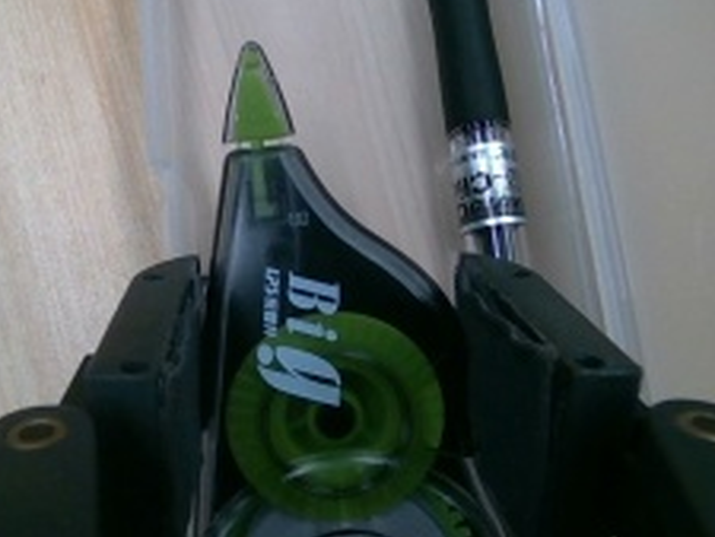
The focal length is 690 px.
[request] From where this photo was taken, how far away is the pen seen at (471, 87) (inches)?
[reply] about 5.2 in
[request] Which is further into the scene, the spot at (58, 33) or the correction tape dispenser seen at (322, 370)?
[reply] the spot at (58, 33)
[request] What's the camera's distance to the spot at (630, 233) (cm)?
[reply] about 14.1 cm
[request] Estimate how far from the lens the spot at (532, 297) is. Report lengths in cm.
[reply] about 8.4 cm
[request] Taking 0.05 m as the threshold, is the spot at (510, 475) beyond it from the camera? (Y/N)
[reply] Y
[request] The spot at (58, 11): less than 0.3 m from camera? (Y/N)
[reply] Y
